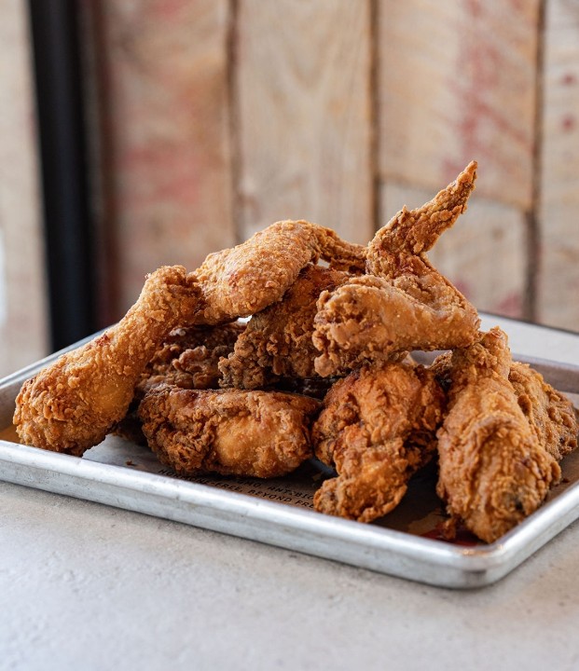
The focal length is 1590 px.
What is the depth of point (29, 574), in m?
0.86
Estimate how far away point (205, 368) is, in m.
0.99
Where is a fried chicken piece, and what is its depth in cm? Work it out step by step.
Location: (489, 445)
Edge pixels: (483, 335), (498, 537)
Apparent size = sqrt((498 - 483)^2 + (537 - 335)^2) = 203 px
Physical size ≈ 11.0 cm
Distance = focal length * physical size / apparent size = 1590 * 11.0 / 203 = 86.2 cm
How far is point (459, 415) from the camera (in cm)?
88.4
